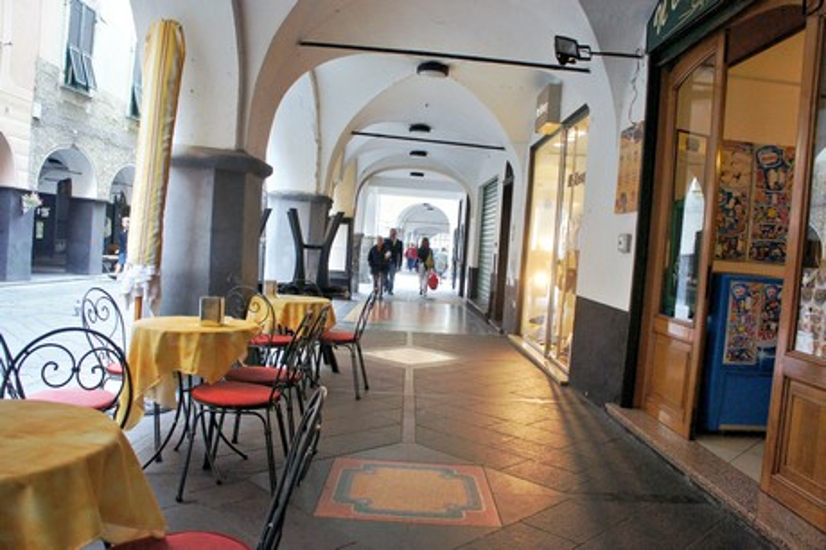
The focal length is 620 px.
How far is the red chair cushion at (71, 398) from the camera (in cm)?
284.8
